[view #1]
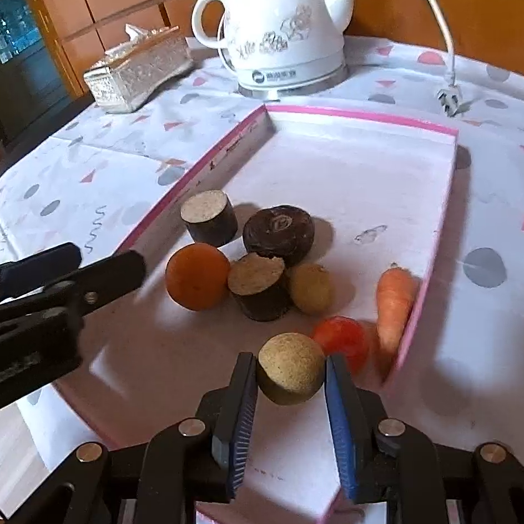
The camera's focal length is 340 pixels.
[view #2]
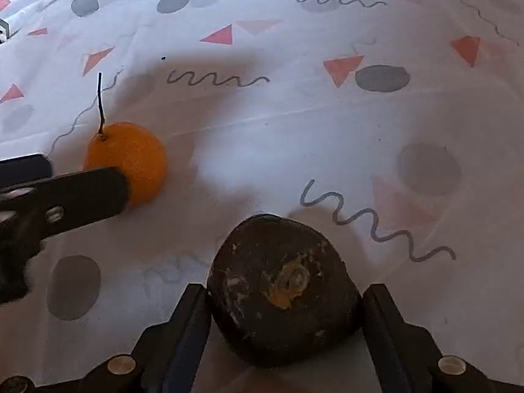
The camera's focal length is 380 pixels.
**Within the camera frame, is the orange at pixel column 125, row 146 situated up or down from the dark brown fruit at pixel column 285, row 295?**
Up

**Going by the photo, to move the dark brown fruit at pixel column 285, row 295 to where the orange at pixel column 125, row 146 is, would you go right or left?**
Left

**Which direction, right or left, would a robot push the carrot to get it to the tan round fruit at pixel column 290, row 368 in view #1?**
Left

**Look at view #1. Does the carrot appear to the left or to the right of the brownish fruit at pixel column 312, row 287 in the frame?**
Right

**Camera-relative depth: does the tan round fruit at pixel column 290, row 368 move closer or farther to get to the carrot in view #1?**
Farther

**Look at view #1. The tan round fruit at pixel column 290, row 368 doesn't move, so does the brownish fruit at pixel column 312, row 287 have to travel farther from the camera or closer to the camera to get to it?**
Closer

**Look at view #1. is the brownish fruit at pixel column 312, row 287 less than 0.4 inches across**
No

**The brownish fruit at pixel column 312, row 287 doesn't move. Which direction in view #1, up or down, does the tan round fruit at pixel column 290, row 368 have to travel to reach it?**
Up

